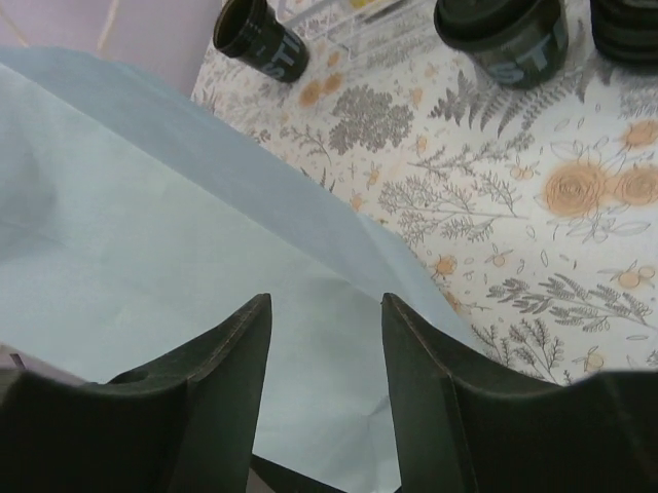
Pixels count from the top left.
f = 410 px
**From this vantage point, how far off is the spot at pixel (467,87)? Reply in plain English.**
The z-distance from the camera to the spot at pixel (467,87) is 15.4 in.

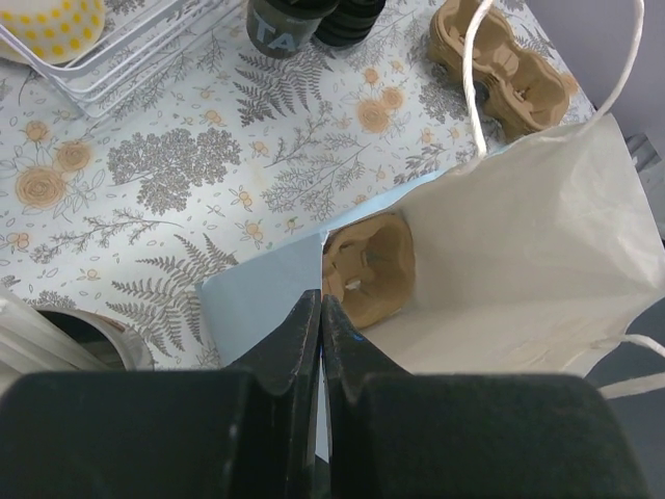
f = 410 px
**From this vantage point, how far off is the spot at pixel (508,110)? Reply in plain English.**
The z-distance from the camera to the spot at pixel (508,110) is 20.7 in.

